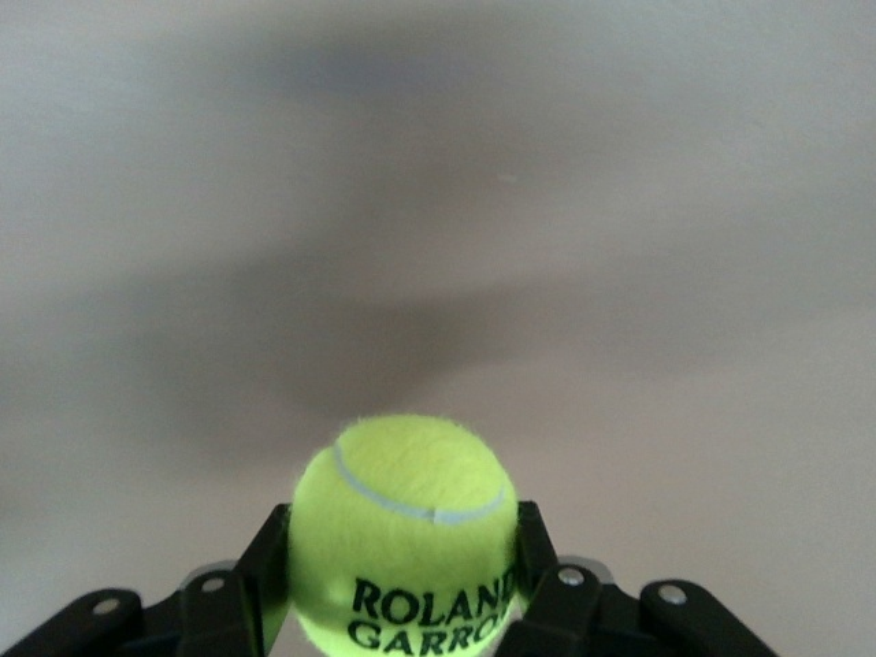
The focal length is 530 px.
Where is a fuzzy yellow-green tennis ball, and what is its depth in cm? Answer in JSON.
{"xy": [403, 519], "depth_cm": 12.5}
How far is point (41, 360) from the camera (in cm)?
27.9
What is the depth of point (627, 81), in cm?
18.9
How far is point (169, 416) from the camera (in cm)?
29.3
